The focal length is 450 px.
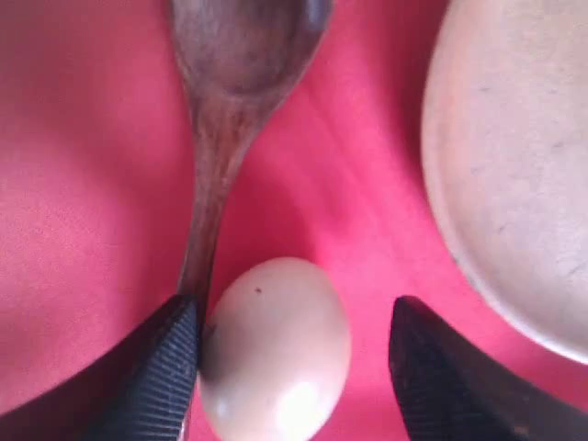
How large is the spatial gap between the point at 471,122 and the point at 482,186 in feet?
0.06

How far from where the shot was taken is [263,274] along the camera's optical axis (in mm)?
120

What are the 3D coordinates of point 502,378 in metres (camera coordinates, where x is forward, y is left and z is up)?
(0.079, -0.036, -0.030)

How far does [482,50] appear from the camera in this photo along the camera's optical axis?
4.46 inches

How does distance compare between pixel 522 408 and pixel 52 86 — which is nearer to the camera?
pixel 522 408

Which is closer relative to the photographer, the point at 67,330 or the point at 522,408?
the point at 522,408

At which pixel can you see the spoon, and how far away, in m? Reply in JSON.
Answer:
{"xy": [221, 138], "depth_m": 0.121}

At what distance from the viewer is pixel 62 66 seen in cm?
12.4

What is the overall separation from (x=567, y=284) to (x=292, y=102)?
0.306 ft

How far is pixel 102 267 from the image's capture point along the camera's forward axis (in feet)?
0.46

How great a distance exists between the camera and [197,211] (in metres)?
0.13

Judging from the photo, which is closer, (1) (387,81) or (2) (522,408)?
(2) (522,408)

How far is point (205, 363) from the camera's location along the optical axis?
11.8 cm

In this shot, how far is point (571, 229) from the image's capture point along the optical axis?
0.413ft

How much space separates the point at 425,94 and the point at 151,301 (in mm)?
101

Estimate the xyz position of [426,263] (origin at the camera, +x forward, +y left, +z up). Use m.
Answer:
(0.136, -0.040, -0.018)

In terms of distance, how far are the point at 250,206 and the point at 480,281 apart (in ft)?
0.22

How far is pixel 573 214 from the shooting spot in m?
0.12

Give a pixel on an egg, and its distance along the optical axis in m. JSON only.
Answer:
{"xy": [277, 353], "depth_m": 0.109}
